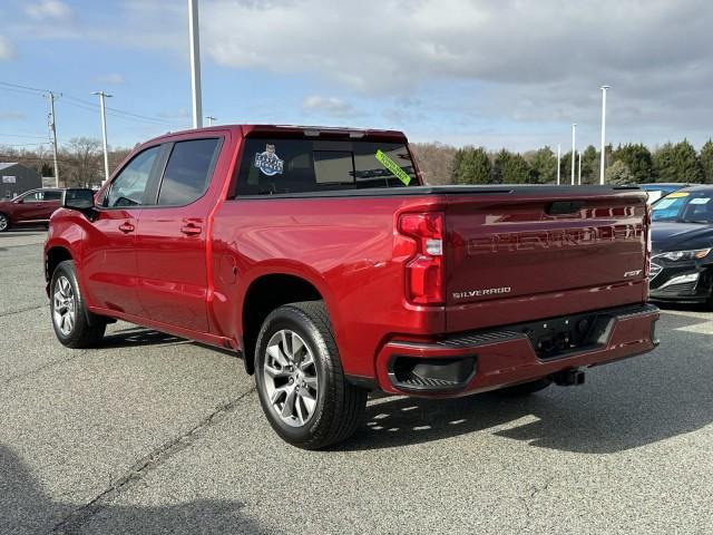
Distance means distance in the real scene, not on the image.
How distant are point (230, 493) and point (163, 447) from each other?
2.63 ft

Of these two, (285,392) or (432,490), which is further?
(285,392)

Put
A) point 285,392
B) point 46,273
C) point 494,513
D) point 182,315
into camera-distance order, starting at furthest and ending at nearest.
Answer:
point 46,273 > point 182,315 > point 285,392 > point 494,513

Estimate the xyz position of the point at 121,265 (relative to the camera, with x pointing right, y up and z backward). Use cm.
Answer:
(-195, 1, -557)

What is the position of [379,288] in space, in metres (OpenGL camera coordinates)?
(0.11, -0.10, -3.32)

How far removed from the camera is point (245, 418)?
450 cm

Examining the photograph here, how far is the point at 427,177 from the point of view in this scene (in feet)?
20.2

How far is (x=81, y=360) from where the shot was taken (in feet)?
20.0

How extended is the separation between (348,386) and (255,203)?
4.34 feet

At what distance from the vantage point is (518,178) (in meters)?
68.2

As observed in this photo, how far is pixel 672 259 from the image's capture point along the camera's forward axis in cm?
814

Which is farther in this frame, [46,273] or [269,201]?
[46,273]

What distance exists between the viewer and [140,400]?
4.88 meters

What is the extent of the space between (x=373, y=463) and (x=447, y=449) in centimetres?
48

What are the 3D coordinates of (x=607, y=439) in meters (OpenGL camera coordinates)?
(1.52, -1.04, -4.07)

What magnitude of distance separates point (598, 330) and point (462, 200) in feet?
4.19

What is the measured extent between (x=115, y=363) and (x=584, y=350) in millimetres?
4073

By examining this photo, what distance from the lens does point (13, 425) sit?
4.39m

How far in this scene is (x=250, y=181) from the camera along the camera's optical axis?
15.4ft

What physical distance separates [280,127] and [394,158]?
1.10 metres

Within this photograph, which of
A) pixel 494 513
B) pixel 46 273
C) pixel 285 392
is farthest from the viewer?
pixel 46 273

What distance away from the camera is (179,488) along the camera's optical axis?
3432 mm

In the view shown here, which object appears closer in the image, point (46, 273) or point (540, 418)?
point (540, 418)
